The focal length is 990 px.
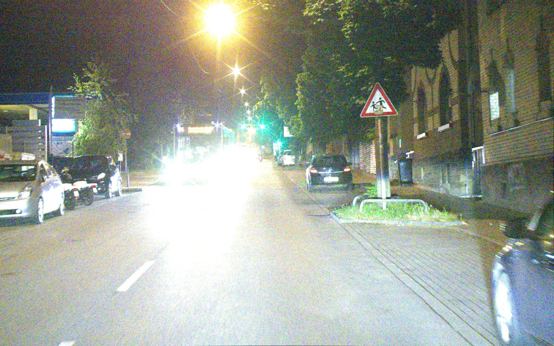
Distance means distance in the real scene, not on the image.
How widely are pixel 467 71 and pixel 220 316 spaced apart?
68.8 feet

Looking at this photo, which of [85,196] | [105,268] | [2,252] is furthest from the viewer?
[85,196]

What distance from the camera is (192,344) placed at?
8132mm

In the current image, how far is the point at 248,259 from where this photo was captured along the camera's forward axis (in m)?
14.4

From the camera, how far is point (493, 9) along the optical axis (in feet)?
82.3

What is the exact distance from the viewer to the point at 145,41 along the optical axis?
68.9 meters

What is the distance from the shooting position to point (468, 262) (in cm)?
1340

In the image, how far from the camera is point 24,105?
232 feet

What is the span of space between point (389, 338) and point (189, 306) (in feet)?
8.16

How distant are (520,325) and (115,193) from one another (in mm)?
28106

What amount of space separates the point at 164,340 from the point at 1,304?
2999 mm

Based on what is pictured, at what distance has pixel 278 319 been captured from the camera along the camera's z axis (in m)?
9.18

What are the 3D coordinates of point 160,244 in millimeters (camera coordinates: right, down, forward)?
(-1961, 1265, 16900)

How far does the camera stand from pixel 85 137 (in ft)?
164

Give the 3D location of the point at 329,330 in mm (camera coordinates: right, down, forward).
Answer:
(480, 1407, 8696)

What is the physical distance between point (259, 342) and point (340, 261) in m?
6.04

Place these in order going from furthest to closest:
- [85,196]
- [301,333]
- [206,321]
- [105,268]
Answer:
1. [85,196]
2. [105,268]
3. [206,321]
4. [301,333]

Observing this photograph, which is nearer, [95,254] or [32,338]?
[32,338]

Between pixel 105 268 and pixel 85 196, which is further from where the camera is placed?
pixel 85 196

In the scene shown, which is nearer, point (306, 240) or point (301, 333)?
point (301, 333)

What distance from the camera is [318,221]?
71.2 feet

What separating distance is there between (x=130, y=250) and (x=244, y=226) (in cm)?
477

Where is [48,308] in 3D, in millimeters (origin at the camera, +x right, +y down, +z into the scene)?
(-2327, 1410, 10127)
